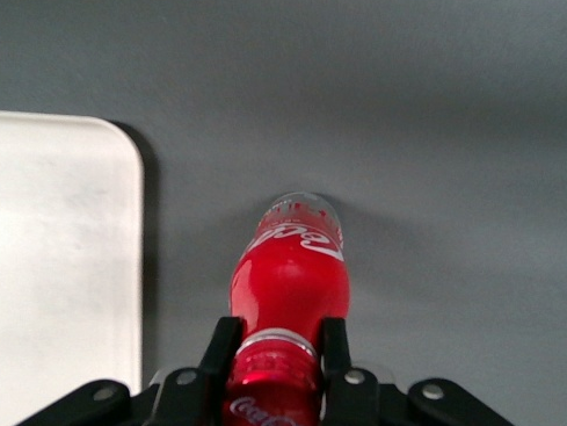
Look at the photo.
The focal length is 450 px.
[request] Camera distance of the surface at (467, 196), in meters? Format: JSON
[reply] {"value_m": 0.298}
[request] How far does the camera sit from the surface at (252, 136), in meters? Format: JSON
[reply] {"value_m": 0.299}
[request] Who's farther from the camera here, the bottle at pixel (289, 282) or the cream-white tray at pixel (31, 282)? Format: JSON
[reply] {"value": "cream-white tray"}
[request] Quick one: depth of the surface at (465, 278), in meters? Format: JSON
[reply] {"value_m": 0.309}
